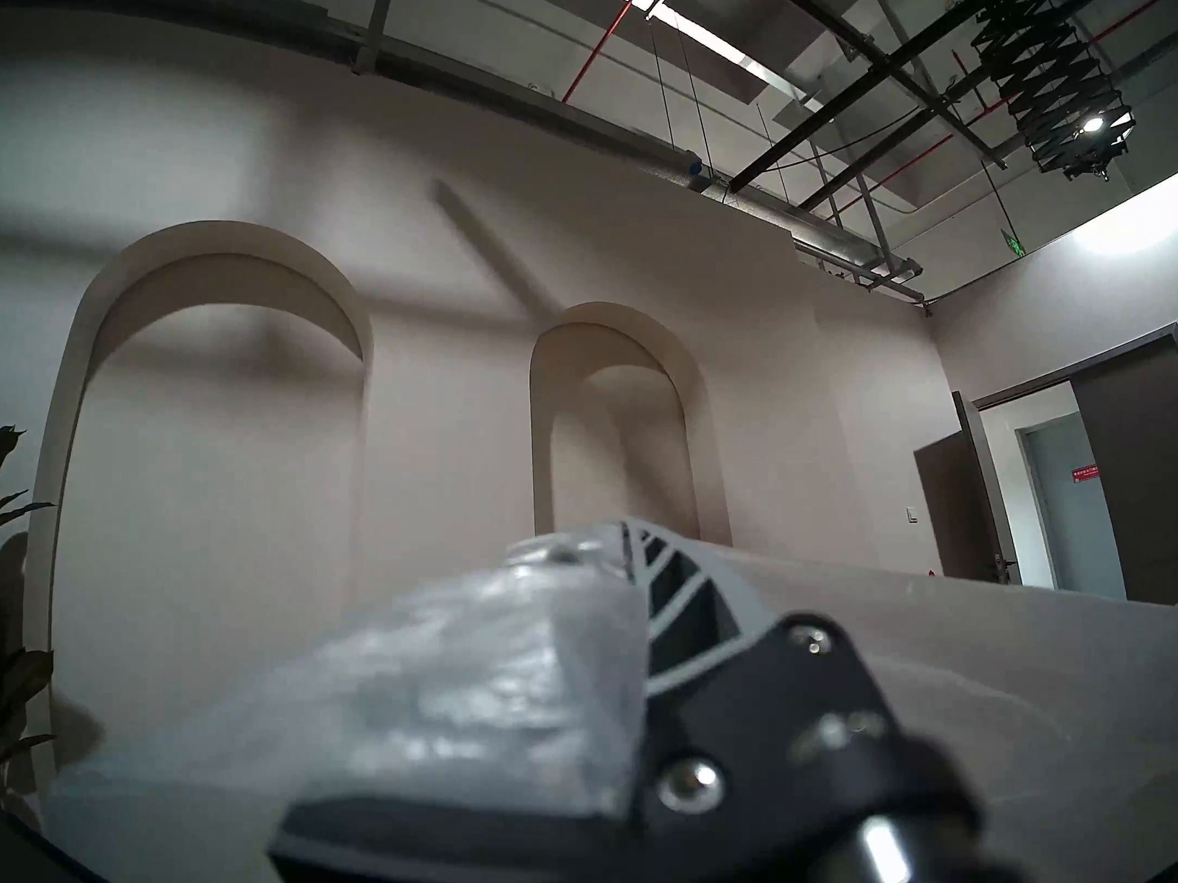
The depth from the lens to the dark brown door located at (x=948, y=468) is 3.31 m.
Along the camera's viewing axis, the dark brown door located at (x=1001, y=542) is 2.86 m out.
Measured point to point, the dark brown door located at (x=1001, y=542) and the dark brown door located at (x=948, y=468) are 0.59 m apart.
